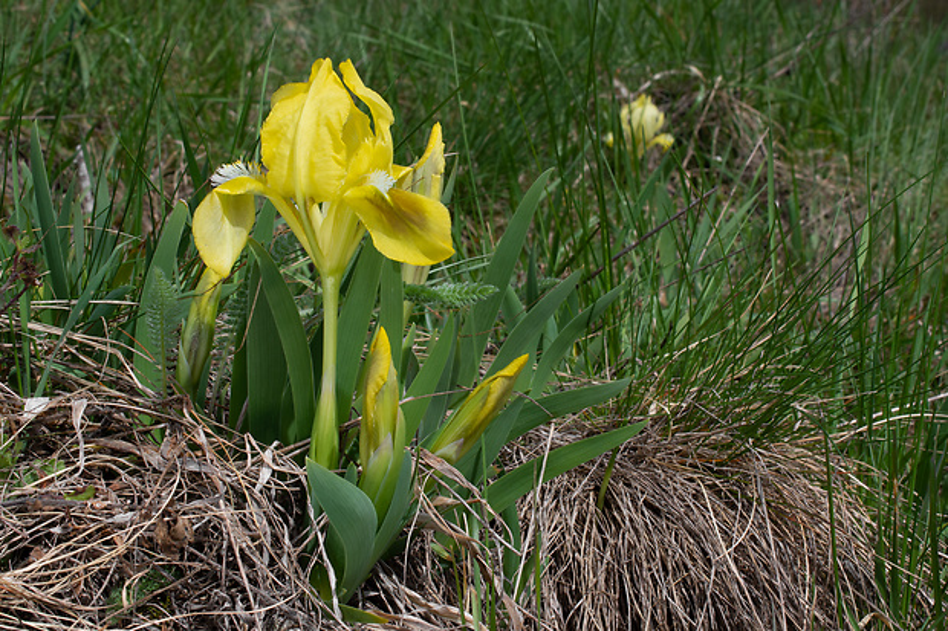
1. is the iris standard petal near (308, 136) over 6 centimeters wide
No.
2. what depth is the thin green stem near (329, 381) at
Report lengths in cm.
39
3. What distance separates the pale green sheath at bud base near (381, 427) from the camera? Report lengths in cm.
39
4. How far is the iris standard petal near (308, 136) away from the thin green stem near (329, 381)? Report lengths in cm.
8
